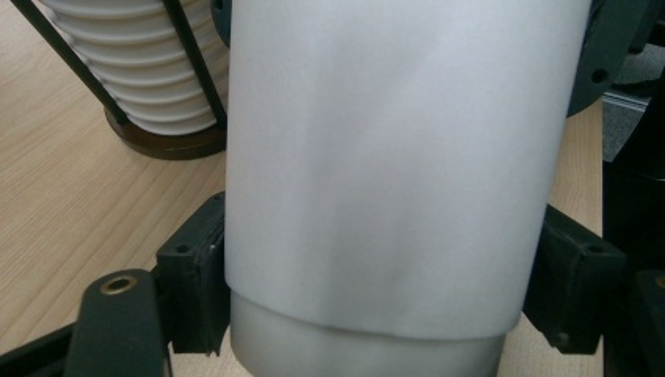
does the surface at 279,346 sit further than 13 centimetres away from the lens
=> No
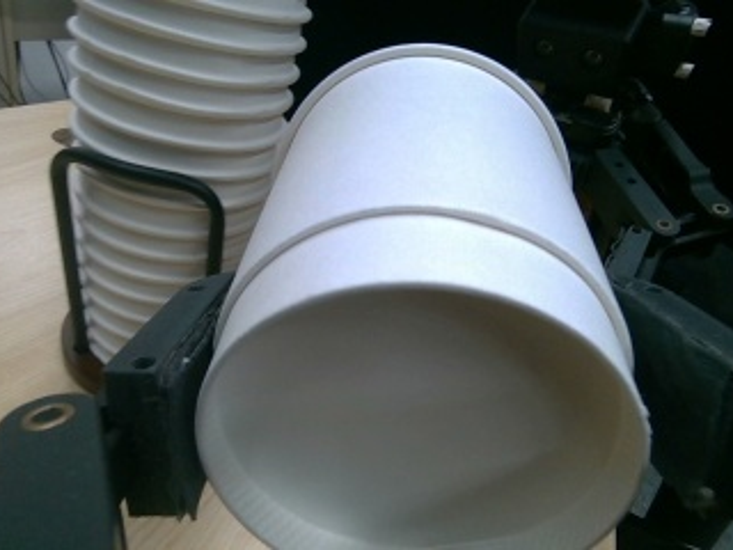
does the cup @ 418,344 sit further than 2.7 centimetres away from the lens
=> Yes
